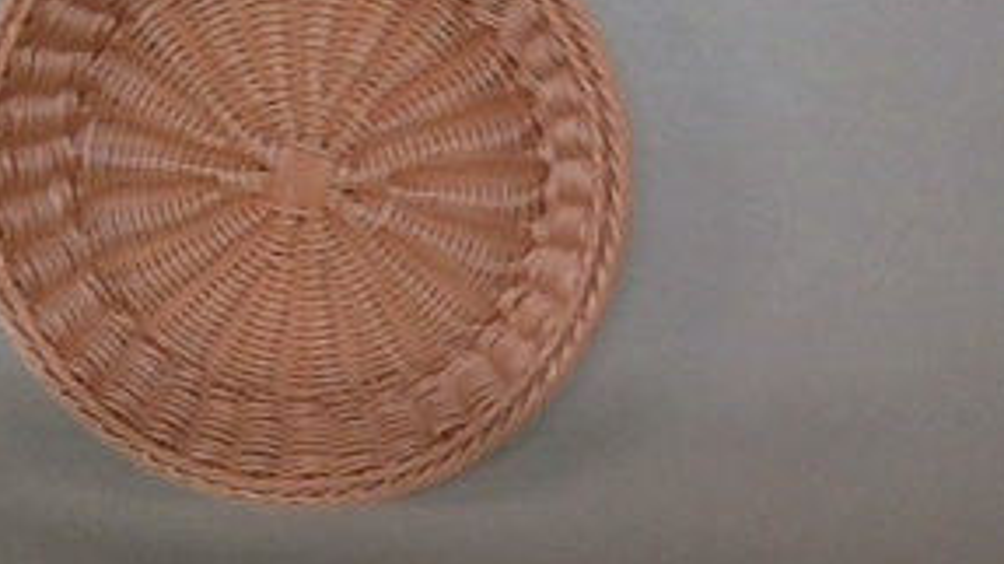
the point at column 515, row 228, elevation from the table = 1.6 cm
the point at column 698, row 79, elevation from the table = 0.0 cm
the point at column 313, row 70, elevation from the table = 1.6 cm
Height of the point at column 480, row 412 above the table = 4.6 cm
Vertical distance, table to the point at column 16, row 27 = 5.3 cm
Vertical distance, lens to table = 65.5 cm
